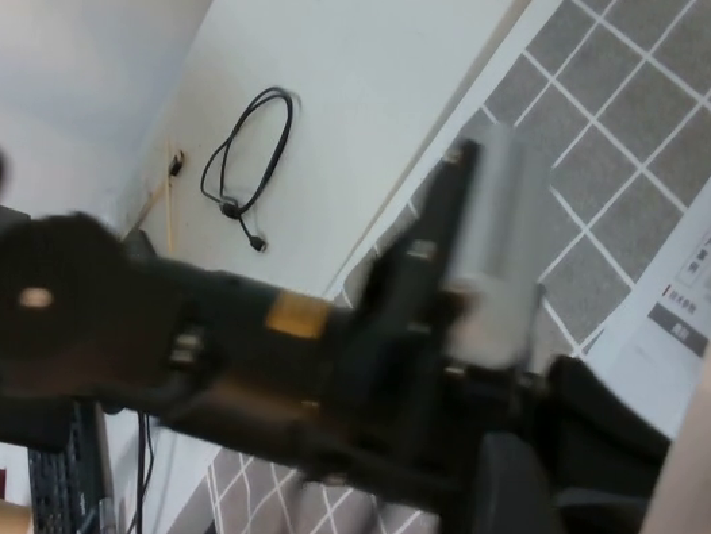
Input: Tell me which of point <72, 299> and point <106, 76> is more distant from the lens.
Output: Point <106, 76> is the more distant one.
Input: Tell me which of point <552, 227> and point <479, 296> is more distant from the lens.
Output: Point <552, 227> is the more distant one.
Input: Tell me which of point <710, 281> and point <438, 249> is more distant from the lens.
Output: Point <710, 281> is the more distant one.
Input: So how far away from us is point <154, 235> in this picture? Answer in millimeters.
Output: Roughly 972mm.
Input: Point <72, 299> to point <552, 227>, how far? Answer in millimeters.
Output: Roughly 268mm in a straight line.
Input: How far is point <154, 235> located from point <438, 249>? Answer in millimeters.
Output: approx 764mm
